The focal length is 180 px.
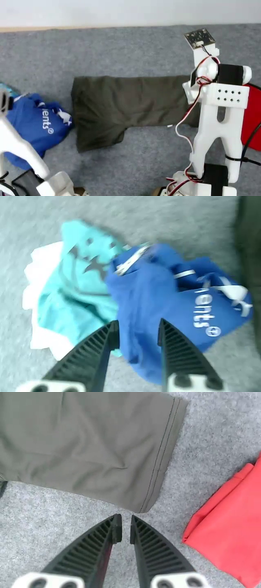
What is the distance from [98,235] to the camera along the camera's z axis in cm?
27.9

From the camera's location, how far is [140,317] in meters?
0.228

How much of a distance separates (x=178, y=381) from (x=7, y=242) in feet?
1.380

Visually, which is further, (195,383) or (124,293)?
(124,293)

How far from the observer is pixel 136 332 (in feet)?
0.750

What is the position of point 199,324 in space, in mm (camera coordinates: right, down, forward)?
(80, 34, 211)

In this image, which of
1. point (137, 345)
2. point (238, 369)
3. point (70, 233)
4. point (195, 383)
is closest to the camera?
point (195, 383)

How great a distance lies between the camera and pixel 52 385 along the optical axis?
0.235 ft

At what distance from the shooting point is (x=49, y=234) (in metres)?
0.339

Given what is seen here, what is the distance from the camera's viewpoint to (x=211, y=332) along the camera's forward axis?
21.3 cm

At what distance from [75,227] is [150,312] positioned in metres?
0.189

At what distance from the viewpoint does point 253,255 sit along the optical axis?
0.734ft

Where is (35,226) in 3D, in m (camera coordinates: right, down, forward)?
(-0.177, -0.128, 0.348)

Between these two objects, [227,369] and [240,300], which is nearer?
[240,300]

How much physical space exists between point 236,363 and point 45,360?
0.317 metres

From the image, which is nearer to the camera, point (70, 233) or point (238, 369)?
point (238, 369)

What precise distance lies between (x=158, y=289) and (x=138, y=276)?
2.9cm

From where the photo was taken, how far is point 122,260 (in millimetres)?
245

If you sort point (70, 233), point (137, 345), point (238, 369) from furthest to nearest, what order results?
point (70, 233), point (238, 369), point (137, 345)

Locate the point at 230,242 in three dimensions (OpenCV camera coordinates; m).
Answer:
(0.137, -0.071, 0.252)

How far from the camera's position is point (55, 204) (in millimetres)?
334

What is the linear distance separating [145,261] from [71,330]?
15.0cm

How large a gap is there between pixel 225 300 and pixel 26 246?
0.354 m
